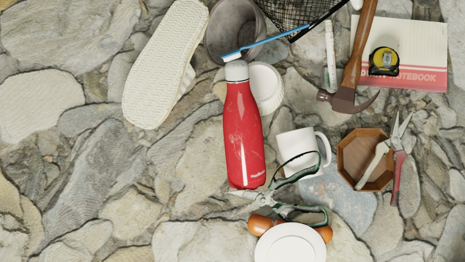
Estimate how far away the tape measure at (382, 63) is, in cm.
92.3
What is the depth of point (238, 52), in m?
0.803
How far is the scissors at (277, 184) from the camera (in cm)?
82.0
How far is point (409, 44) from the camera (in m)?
0.947
